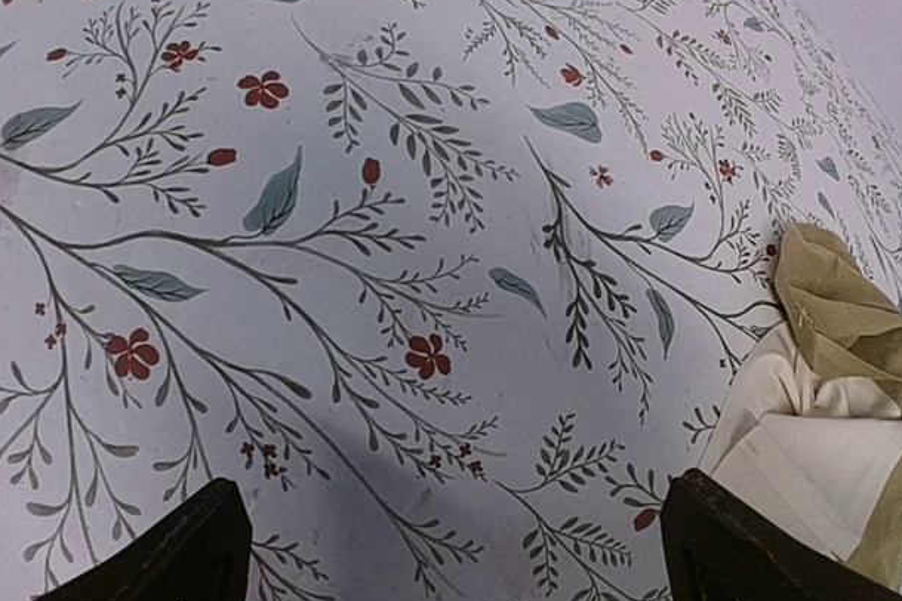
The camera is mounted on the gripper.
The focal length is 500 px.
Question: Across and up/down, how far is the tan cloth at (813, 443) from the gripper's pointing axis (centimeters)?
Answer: You'd move 15.4 cm right and 5.8 cm down.

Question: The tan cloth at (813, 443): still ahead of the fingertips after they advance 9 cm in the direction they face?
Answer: No

